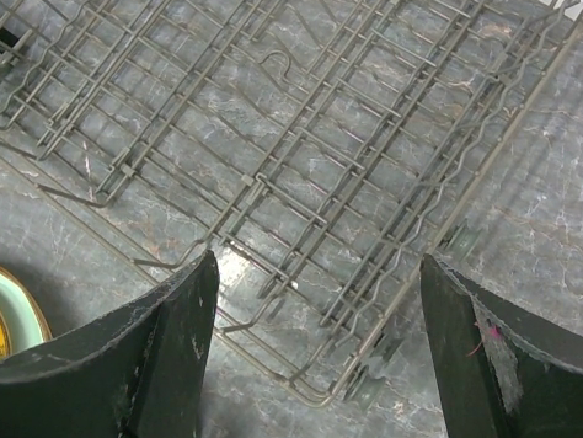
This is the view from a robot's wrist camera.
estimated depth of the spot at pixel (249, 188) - 44.7 cm.
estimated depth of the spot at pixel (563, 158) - 40.1 cm.
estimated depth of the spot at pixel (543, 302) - 38.4 cm.
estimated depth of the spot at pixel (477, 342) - 9.4 cm.
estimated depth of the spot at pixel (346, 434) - 39.5 cm.
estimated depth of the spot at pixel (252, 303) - 42.8 cm.
